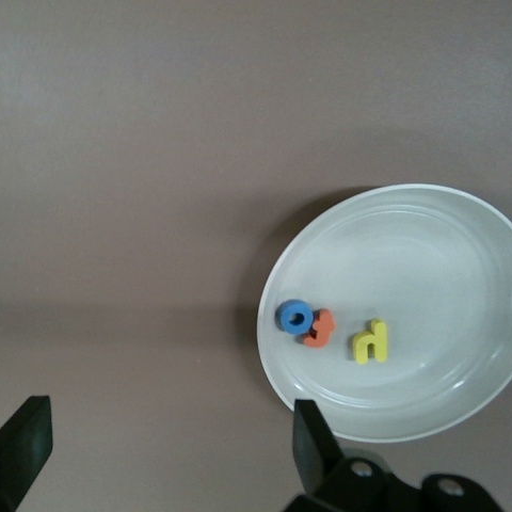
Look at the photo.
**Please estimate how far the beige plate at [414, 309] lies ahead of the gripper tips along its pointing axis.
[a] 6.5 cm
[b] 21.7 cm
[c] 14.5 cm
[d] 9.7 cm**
[c]

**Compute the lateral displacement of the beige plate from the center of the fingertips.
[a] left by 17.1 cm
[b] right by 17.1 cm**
[b]

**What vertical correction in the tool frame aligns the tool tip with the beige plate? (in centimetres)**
up by 0.3 cm

